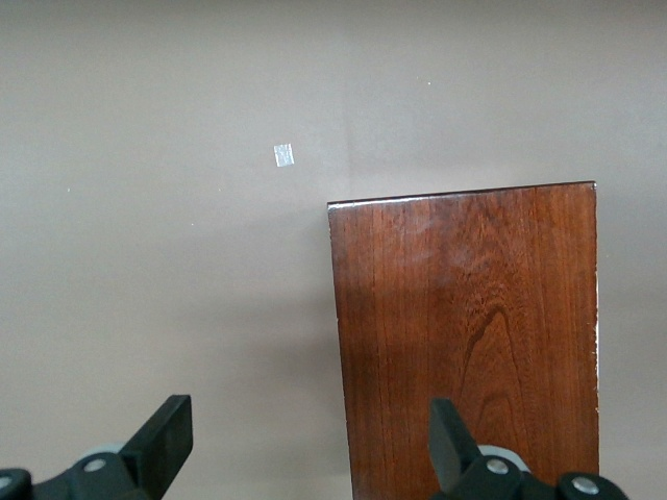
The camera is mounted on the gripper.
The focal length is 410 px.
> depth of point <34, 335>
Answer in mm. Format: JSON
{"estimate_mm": 599}
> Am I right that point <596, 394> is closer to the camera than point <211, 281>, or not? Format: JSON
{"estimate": true}
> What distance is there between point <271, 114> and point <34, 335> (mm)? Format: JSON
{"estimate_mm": 483}
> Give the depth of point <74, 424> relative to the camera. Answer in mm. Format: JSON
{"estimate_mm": 616}
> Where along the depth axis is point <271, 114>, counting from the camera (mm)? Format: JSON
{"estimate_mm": 568}
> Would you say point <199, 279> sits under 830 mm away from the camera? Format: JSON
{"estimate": true}
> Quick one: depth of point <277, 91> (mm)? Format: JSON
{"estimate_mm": 564}
